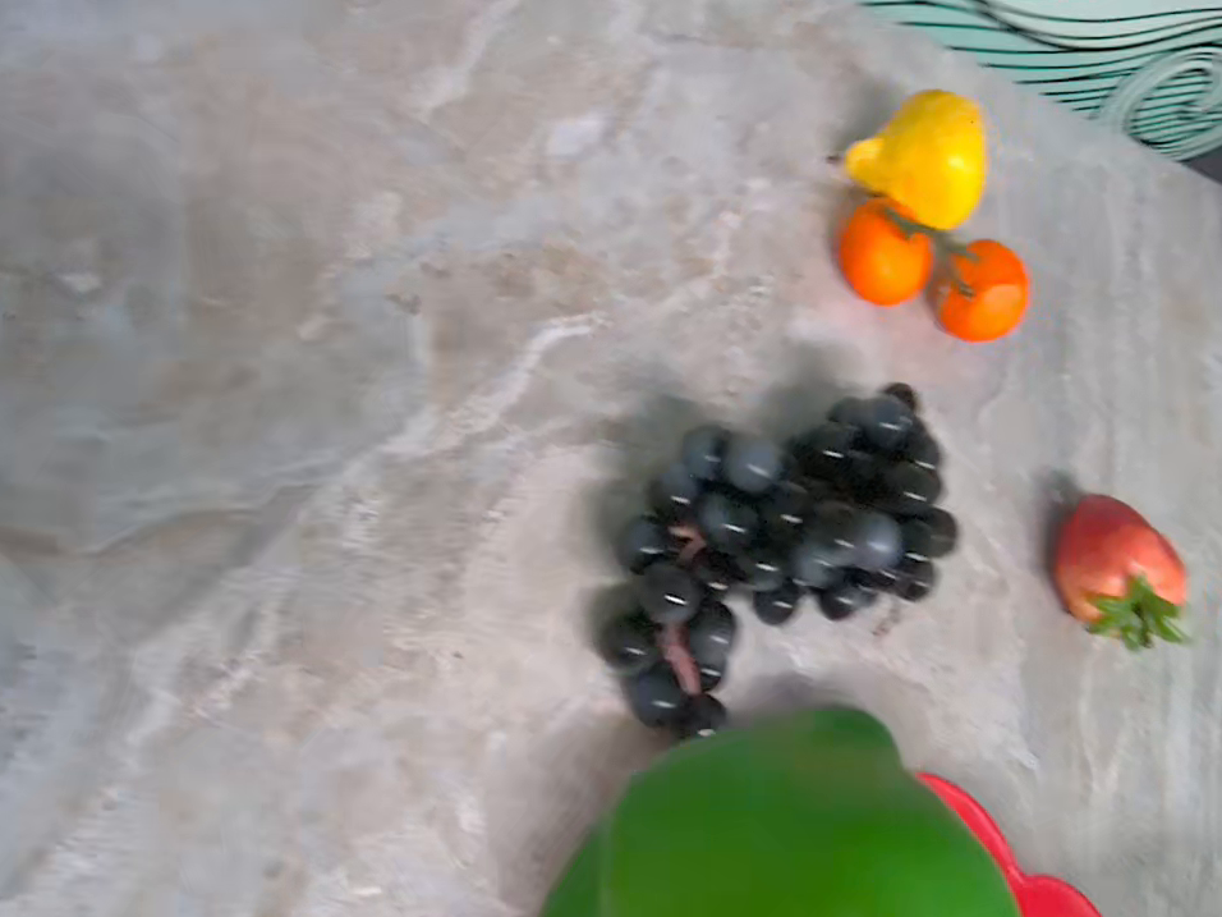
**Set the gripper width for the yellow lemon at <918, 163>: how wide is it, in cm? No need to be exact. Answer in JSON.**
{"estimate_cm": 5}

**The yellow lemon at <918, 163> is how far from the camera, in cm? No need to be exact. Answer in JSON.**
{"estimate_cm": 39}

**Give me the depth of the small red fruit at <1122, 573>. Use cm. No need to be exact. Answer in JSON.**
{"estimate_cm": 39}

